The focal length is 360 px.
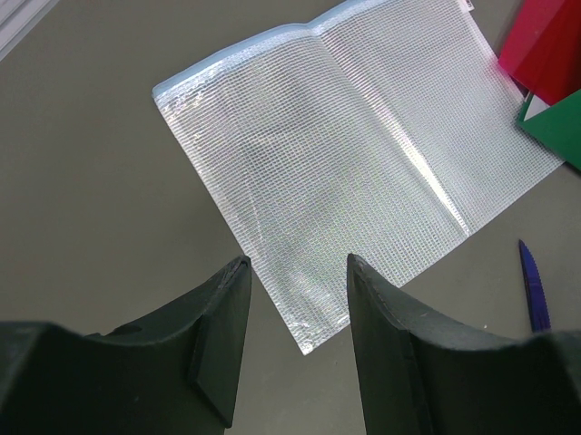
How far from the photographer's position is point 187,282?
0.866 feet

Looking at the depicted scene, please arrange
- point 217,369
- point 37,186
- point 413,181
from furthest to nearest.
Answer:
point 413,181 → point 37,186 → point 217,369

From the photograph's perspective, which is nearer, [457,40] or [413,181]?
[413,181]

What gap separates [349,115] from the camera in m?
0.312

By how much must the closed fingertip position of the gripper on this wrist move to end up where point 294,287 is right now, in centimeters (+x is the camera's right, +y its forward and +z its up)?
(-0.1, 13.1, -3.6)

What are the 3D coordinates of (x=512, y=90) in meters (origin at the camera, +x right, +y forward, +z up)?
(0.220, 0.355, 0.130)

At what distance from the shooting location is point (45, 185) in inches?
10.01

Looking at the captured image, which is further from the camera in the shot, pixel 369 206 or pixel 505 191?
pixel 505 191

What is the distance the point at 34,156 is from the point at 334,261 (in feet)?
0.783

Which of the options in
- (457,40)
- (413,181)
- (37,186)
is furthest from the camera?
(457,40)

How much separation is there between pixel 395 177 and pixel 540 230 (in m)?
0.158

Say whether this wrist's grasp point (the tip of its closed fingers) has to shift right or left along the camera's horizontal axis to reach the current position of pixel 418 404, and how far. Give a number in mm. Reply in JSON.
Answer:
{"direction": "right", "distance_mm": 21}

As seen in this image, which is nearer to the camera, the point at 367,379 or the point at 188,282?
the point at 367,379

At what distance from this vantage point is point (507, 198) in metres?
0.334

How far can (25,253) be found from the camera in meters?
0.245

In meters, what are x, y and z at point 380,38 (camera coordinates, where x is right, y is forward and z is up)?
(0.081, 0.331, 0.169)

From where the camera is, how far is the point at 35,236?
24.8 cm

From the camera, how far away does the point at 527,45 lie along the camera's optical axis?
36.2cm

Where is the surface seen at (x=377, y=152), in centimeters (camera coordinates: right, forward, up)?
(7.2, 31.2, 5.8)

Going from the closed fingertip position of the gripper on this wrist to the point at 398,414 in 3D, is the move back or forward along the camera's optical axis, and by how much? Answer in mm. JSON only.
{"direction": "back", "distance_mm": 75}

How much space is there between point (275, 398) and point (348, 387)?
0.058 meters

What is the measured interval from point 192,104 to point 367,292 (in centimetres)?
23.6

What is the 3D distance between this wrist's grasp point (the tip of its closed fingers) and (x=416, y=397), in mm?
91

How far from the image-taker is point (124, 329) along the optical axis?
7.5 centimetres

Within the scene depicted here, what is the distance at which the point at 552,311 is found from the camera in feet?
1.075

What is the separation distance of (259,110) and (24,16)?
19.3cm

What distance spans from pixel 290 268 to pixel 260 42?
0.192 m
